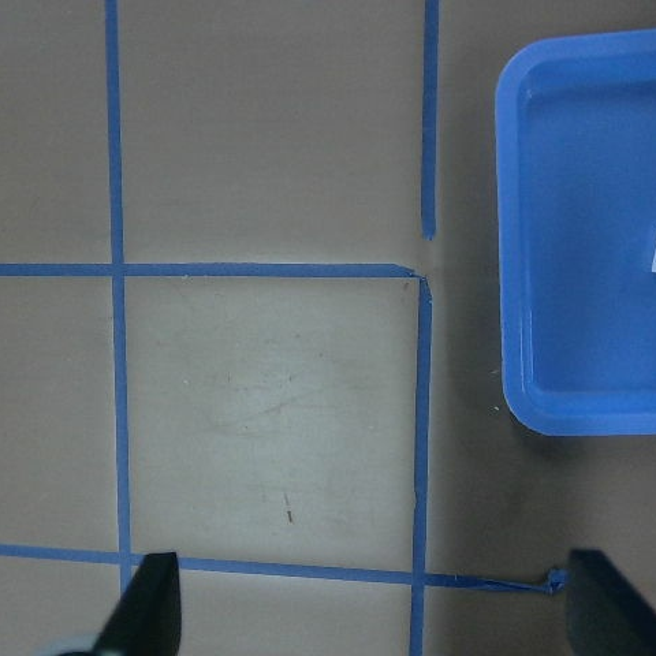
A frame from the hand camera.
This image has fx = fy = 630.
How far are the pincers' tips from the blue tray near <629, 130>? 39.6 centimeters, roughly.
